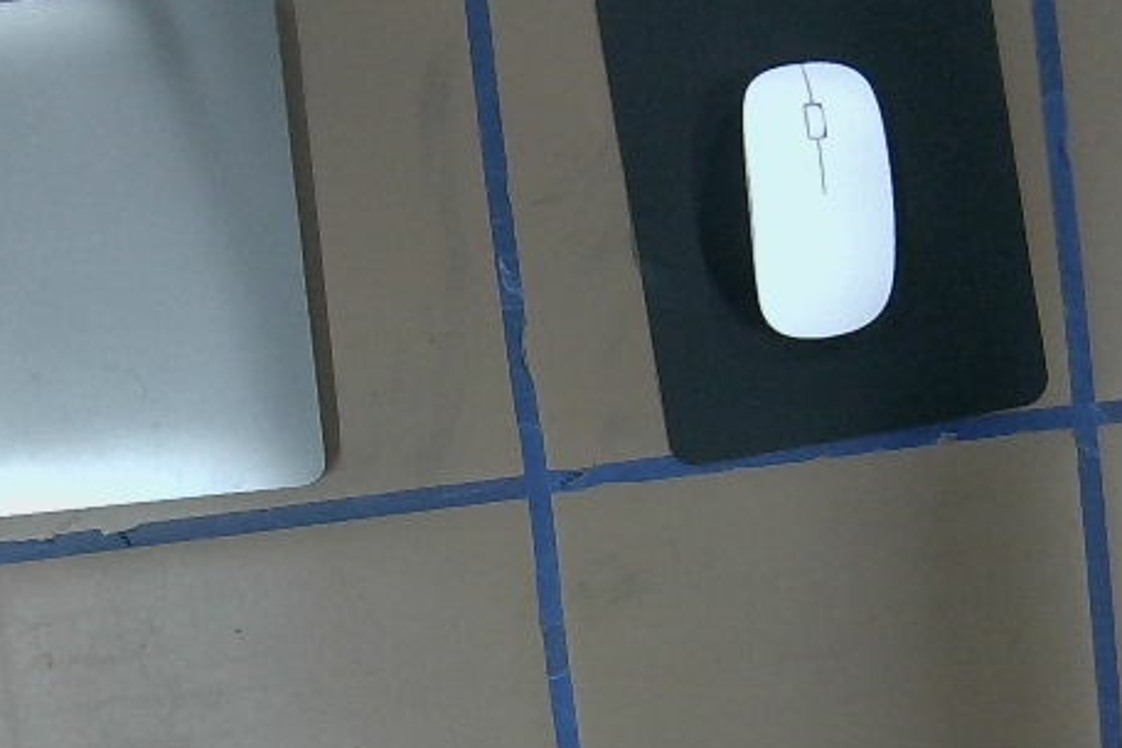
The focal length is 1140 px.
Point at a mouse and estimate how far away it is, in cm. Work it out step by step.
Location: (818, 166)
Edges: (809, 61), (832, 338)
Span in the image = sqrt((832 - 809)^2 + (338 - 61)^2) = 278 px
Actual span: about 11.3 cm
Distance from the camera = focal length * actual span / span in the image = 1140 * 11.3 / 278 = 46.3 cm
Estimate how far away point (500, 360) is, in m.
0.492
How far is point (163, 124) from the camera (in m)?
0.482
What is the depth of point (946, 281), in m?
0.488
